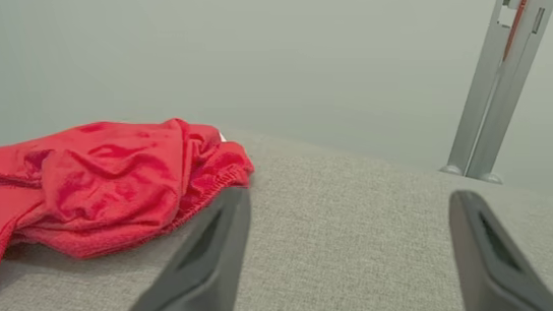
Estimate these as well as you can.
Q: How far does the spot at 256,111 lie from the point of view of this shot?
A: 0.828 metres
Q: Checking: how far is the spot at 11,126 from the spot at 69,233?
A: 0.760 metres
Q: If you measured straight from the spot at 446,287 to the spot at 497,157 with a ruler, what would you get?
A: 0.517 metres
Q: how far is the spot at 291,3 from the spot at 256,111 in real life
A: 0.181 metres
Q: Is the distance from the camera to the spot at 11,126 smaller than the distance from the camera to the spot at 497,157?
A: Nope
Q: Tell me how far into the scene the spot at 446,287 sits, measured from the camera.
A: 0.308 metres
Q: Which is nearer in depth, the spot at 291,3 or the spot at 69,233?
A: The spot at 69,233
